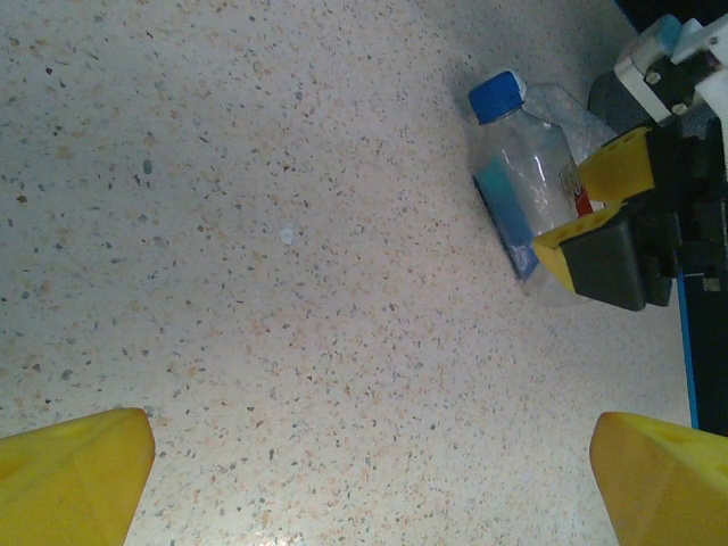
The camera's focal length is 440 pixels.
L/R of the bottle at (527, 175) w.r.t. gripper: Right
gripper advance to level with the bottle at (527, 175): 21.5 cm
